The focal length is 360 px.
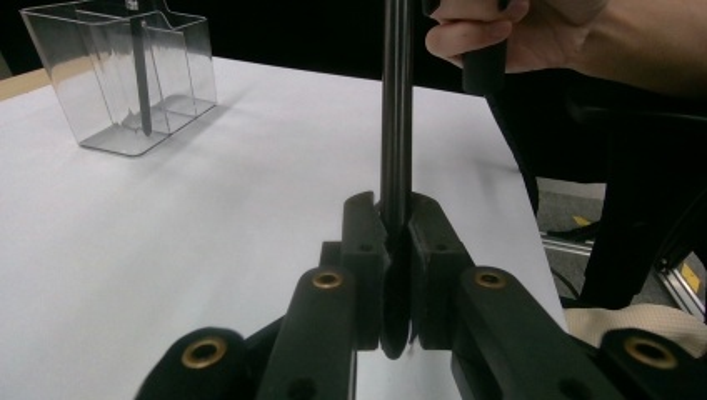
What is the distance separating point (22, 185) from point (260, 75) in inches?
11.36

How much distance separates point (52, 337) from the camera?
0.544 ft

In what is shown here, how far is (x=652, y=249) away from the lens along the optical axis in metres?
0.408

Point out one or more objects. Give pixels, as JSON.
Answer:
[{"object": "makeup brush", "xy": [397, 125]}]

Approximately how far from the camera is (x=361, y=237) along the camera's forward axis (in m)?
0.083

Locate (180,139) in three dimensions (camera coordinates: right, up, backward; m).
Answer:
(-0.155, 0.055, -0.323)

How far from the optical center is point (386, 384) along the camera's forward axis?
0.165 m

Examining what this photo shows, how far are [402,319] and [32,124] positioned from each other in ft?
1.280

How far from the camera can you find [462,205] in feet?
0.926

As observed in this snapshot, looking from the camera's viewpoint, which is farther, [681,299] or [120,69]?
[681,299]

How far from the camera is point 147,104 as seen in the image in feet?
0.942

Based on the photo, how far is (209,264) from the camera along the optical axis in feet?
0.690

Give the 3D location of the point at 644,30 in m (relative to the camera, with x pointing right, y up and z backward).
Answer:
(0.209, 0.122, -0.259)

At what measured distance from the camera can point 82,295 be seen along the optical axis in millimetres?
185

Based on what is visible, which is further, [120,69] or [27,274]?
[120,69]

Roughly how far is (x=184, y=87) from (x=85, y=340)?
23.4 cm

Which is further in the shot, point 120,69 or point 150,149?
point 150,149

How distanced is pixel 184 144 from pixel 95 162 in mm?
67
